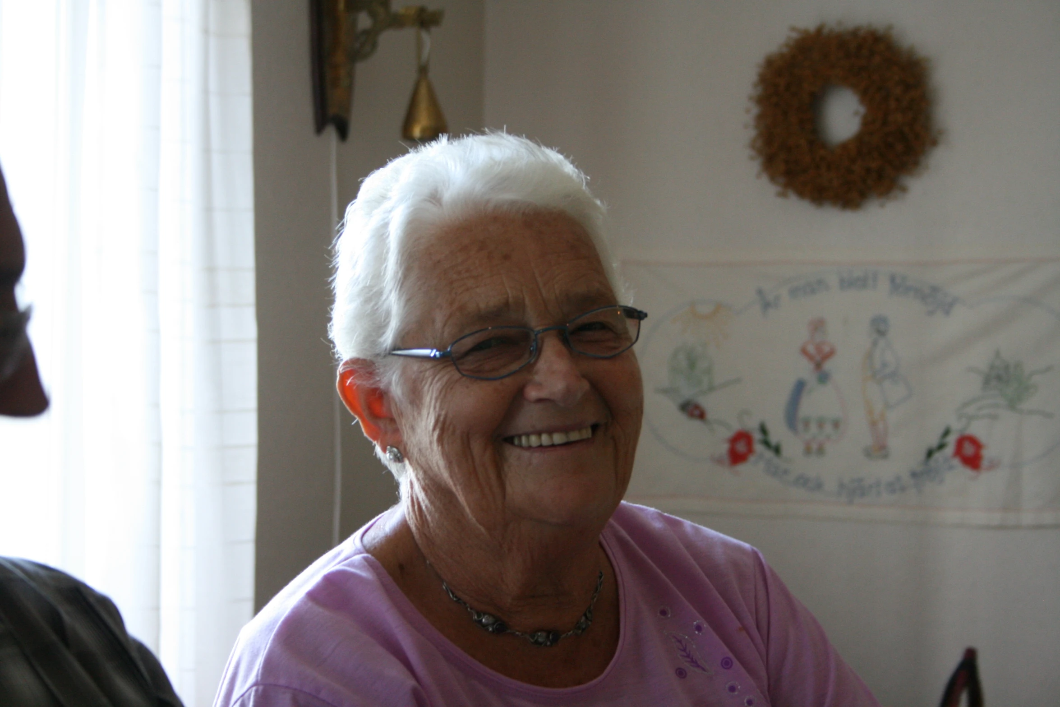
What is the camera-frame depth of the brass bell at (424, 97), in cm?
230.5
